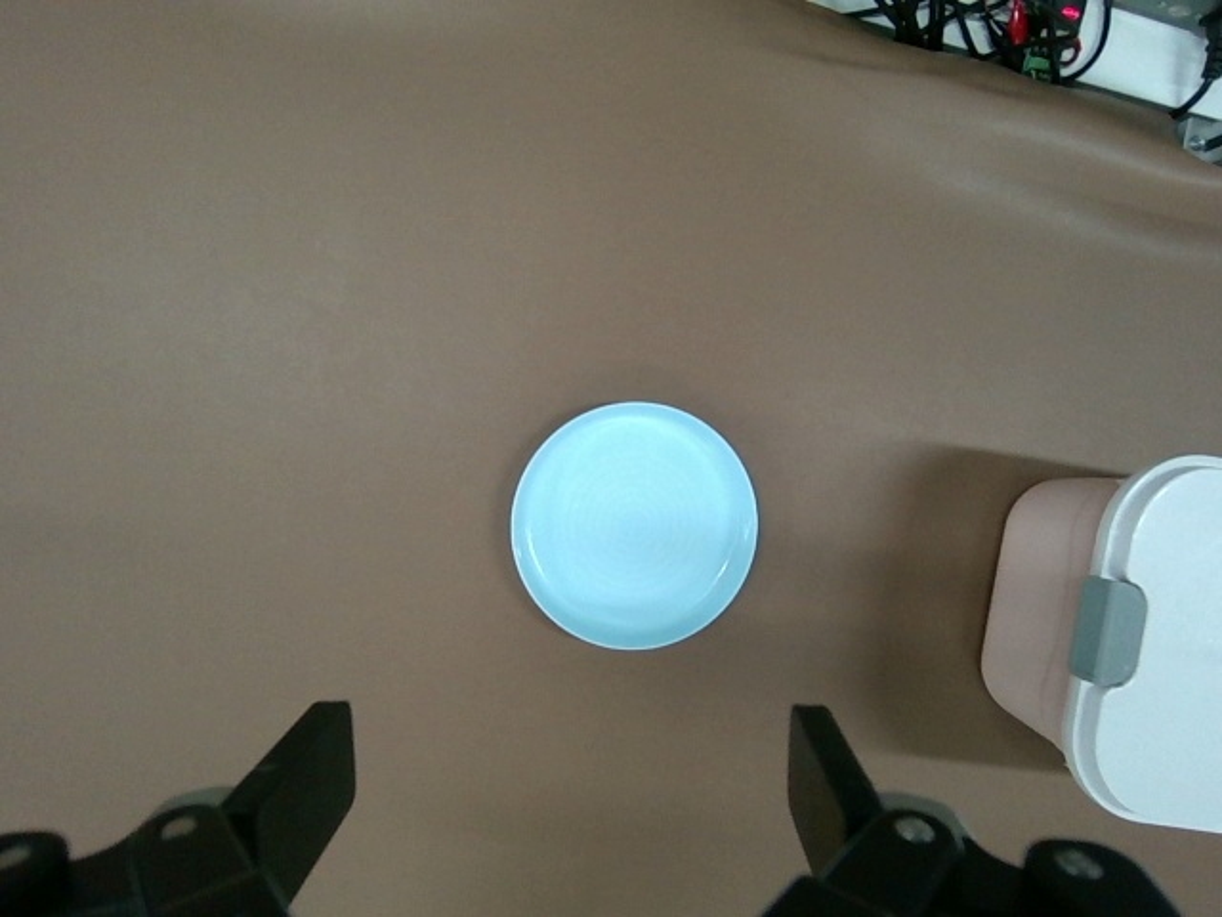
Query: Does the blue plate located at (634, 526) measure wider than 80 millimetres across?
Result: yep
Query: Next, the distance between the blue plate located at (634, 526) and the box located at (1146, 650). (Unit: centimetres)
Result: Approximately 34 centimetres.
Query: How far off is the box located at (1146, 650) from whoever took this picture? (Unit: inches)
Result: I'd estimate 18 inches.
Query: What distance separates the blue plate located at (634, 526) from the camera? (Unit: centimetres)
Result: It's about 57 centimetres away.
